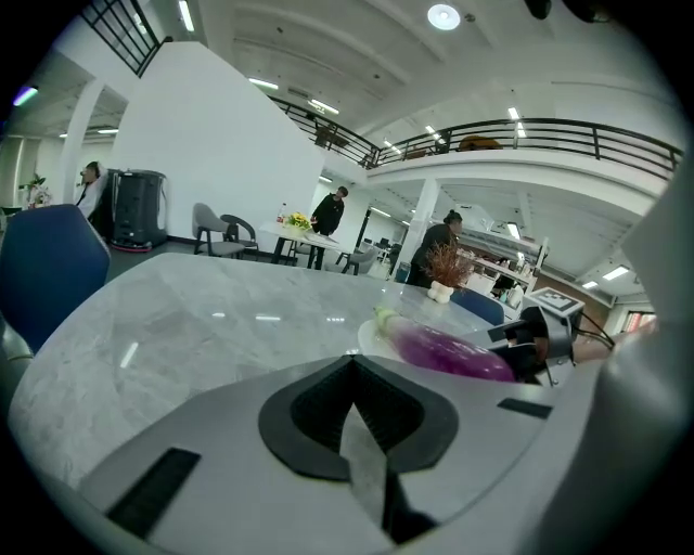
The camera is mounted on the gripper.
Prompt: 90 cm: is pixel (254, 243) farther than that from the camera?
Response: yes

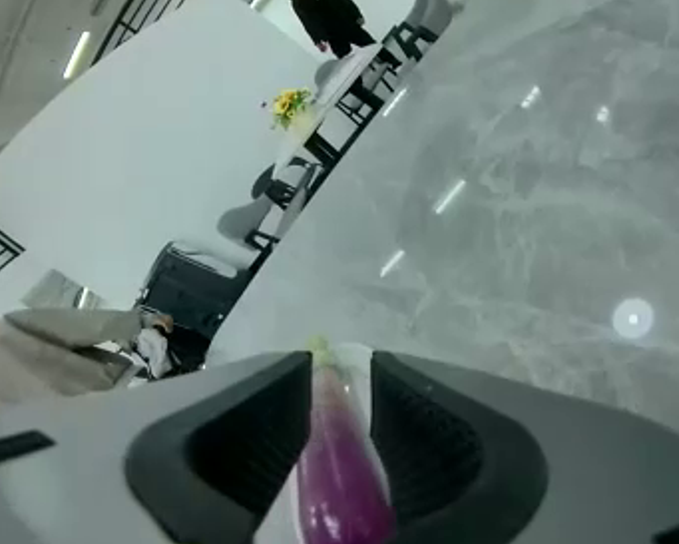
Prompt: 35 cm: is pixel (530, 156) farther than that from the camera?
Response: no

